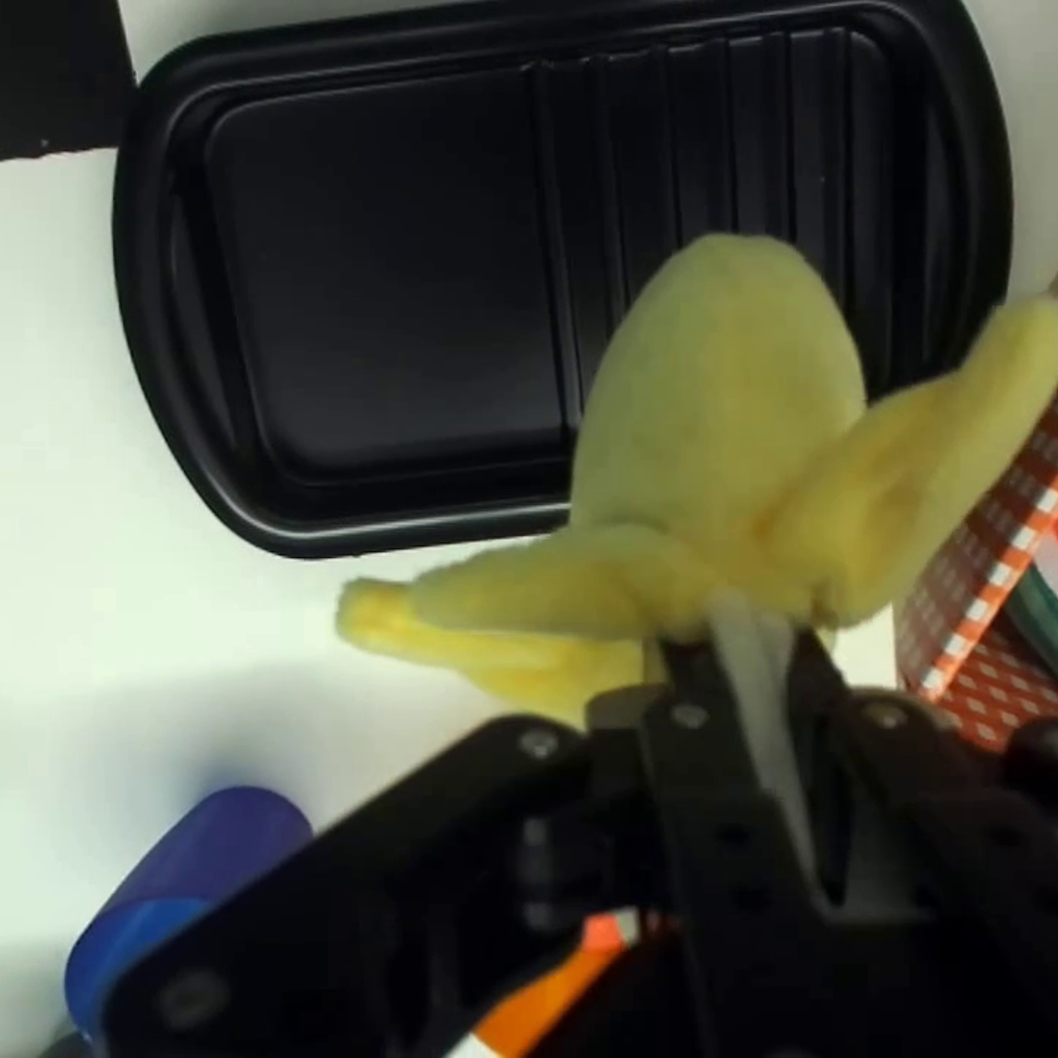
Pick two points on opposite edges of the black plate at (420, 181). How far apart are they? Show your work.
Physical size ≈ 25.9 cm
Edges: (122, 312), (1010, 209)
Apparent size = √((1010 − 122)² + (312 − 209)²) = 894 px
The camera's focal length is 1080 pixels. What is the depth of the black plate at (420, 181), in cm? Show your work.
Distance from the camera = focal length × physical size / apparent size = 1080 × 25.9 / 894 = 31.3 cm
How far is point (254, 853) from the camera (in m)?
0.36
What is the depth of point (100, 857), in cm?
42.6
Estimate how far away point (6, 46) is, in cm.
32.2
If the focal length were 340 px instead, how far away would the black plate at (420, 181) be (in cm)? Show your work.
Distance from the camera = focal length × physical size / apparent size = 340 × 25.9 / 894 = 9.9 cm
